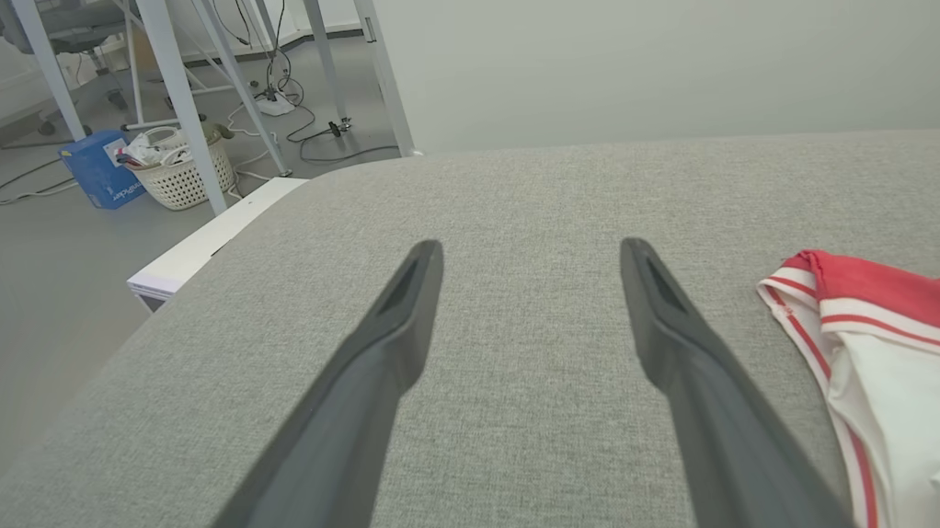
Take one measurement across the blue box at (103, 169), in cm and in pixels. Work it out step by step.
Physical size ≈ 22.8 cm
Edge pixels: (88, 136), (119, 206)
Apparent size = √((119 − 88)² + (206 − 136)²) = 77 px
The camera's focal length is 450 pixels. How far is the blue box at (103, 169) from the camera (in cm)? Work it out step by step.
Depth = focal length × physical size ÷ apparent size = 450 × 22.8 ÷ 77 = 133.2 cm
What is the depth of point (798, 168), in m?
0.343
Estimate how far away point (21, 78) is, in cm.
229.9
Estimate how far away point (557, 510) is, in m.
0.175
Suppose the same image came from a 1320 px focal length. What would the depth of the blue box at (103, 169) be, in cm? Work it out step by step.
Depth = focal length × physical size ÷ apparent size = 1320 × 22.8 ÷ 77 = 390.9 cm
